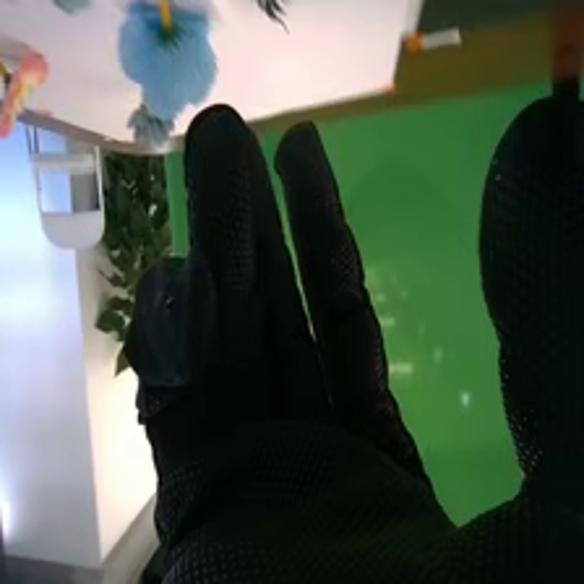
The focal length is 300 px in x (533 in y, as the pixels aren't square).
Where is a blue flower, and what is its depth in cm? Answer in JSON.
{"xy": [178, 69], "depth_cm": 15.6}
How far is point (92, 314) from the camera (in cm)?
262.8
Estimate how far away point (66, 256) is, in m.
2.49
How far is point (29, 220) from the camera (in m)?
2.48
